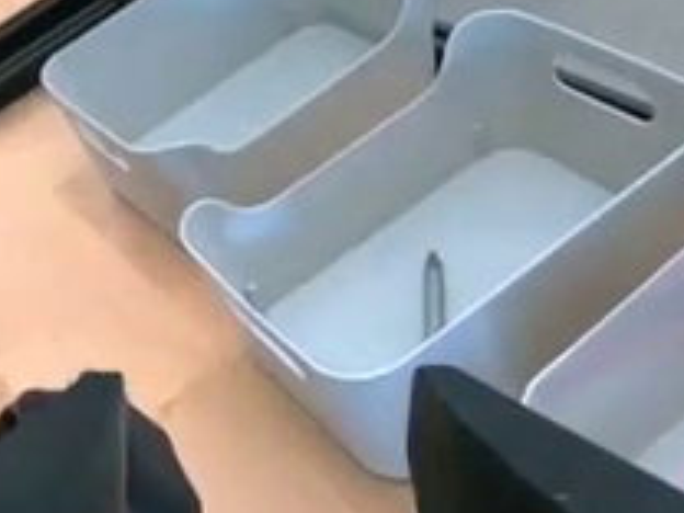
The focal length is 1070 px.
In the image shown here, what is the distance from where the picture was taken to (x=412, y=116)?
52.7cm

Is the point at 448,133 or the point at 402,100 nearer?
the point at 448,133

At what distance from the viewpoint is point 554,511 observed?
0.256ft

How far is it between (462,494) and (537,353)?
35.7cm

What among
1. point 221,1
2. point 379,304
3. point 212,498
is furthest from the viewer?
point 221,1

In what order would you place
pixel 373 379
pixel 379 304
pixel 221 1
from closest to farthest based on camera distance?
pixel 373 379 < pixel 379 304 < pixel 221 1

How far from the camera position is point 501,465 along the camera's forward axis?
8.6cm

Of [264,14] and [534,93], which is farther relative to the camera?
[264,14]

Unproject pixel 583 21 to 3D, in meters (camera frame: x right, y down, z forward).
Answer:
(0.426, -0.428, 2.015)

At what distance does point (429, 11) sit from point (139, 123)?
185 millimetres

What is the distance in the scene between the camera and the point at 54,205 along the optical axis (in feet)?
2.05

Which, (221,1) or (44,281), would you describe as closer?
(44,281)

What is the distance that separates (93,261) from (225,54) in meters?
0.16

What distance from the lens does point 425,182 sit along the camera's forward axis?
0.55 metres

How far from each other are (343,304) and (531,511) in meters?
0.43

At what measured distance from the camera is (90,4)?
76.0 cm

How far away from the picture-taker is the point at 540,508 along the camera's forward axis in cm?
8.0

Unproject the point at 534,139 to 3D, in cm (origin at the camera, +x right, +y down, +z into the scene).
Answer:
(9.3, -5.9, 55.4)

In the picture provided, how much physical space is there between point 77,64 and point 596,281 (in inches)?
12.28

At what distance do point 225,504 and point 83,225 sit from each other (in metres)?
0.22

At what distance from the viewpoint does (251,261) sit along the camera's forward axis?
1.650ft

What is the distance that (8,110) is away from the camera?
0.71m

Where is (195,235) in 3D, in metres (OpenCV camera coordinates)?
(-0.065, -0.010, 0.465)
